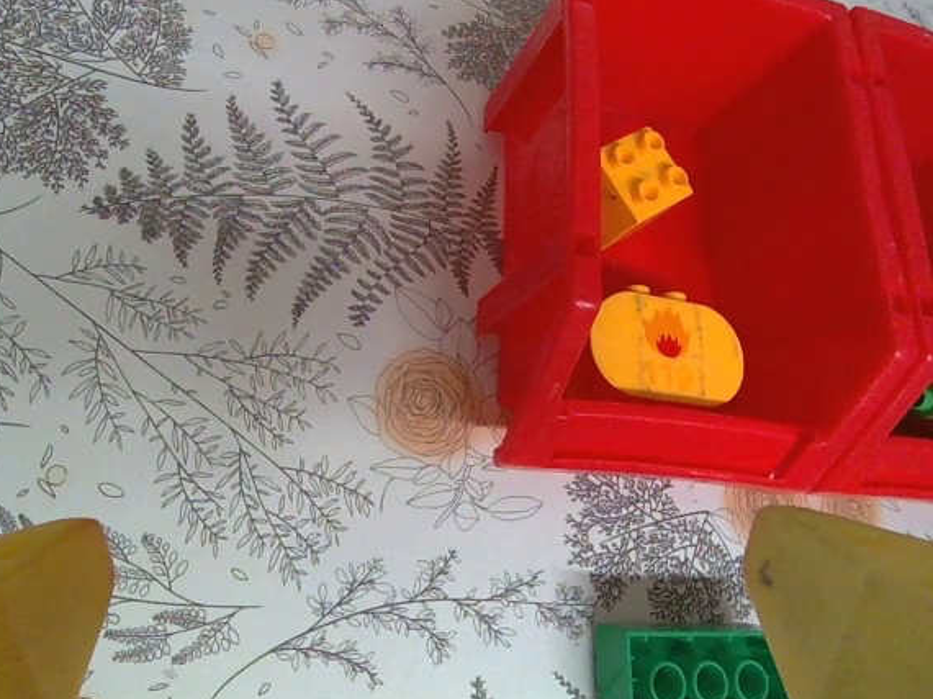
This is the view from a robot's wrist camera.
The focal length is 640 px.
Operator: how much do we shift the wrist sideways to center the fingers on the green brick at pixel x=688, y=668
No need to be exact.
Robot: 0.09 meters right
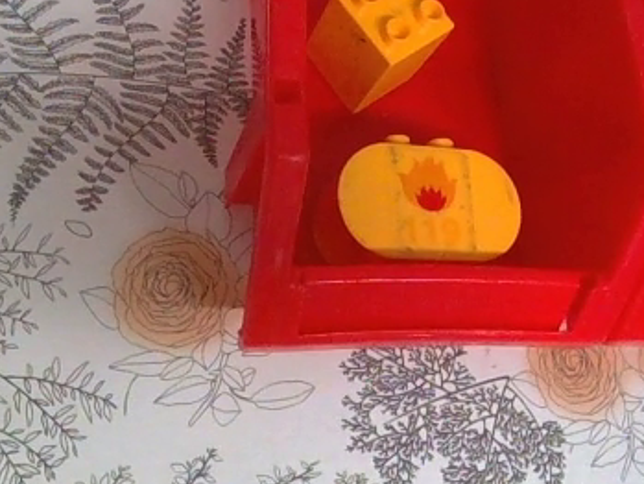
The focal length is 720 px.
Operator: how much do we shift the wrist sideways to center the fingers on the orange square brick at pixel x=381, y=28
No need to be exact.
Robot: 0.02 meters right
